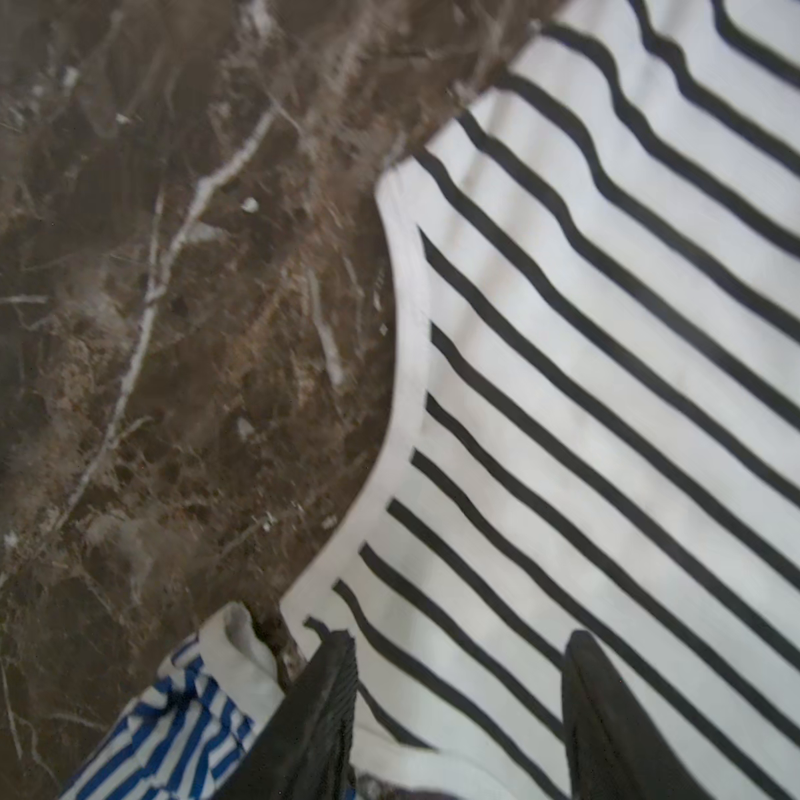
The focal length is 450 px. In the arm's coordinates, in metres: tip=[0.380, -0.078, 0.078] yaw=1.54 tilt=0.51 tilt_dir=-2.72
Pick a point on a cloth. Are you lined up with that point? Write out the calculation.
Cloth: pixel (746, 440)
Spot straight below the gripper: (503, 547)
Gap right in the picture: about 0.077 m
Gap up in the picture: about 0.037 m
Picture right, in the arm's axes = (cos(yaw), sin(yaw)) = (cos(1.54), sin(1.54)) = (0.031, 1.000)
Picture up, in the arm's axes = (-sin(yaw), cos(yaw)) = (-1.000, 0.031)
Move = gap right * picture right + gap up * picture up = 0.077 * (0.031, 1.000) + 0.037 * (-1.000, 0.031) = (-0.035, 0.078) m
Target = tip + move = (0.380, -0.078) + (-0.035, 0.078) = (0.345, 0.000) m
Distance to move = sqrt((-0.035)^2 + 0.078^2) = 0.085 m
Lined up (within 0.02 m)? 0.085 >= 0.02, so no
